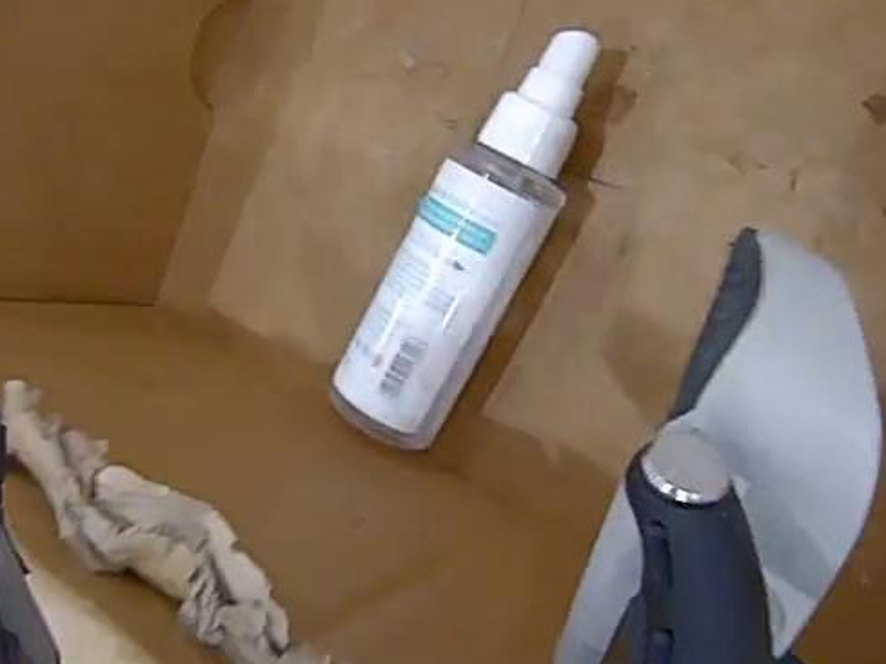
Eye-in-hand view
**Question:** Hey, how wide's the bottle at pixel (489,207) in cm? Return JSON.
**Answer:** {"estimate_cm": 3.8}

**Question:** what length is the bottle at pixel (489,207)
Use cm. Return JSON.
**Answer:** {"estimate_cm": 14.1}

